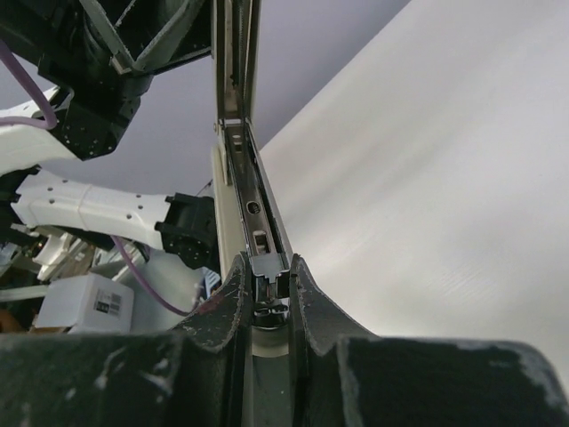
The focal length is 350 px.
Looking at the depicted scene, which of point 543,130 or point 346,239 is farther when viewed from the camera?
point 346,239

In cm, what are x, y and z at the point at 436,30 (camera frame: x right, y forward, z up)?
(24.1, 54.8, 29.5)

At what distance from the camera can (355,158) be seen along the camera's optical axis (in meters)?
0.523

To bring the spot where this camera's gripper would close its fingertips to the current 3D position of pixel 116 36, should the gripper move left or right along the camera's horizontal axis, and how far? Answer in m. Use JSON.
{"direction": "left", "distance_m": 0.088}

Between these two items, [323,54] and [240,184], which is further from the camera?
[323,54]

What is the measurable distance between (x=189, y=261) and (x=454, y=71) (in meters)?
0.451

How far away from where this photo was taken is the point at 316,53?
717mm

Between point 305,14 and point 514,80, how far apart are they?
422 millimetres

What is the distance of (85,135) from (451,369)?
357mm

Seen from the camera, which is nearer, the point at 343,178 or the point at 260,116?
the point at 343,178

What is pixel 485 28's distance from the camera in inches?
18.71

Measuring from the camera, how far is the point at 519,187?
0.335 metres

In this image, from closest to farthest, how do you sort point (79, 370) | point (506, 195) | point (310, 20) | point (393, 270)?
point (79, 370) < point (506, 195) < point (393, 270) < point (310, 20)

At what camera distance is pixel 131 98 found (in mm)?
309

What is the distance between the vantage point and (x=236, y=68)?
0.188 m

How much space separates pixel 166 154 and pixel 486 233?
642 mm

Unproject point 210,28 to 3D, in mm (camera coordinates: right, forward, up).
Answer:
(-45, 209, 114)

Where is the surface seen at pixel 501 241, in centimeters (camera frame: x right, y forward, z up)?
(20.2, 32.1, -2.3)

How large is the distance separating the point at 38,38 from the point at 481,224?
0.411 m

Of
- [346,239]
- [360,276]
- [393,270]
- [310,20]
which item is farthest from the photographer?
[310,20]

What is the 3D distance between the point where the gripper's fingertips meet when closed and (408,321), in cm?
24.5

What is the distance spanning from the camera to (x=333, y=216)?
489 millimetres

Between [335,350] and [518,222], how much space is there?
356mm

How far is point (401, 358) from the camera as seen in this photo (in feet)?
0.106

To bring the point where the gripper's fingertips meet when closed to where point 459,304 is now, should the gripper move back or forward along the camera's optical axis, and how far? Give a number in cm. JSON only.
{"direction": "forward", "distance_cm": 16.9}

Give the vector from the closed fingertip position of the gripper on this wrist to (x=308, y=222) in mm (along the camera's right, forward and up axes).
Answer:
(39, 370, 11)

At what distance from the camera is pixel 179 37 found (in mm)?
185
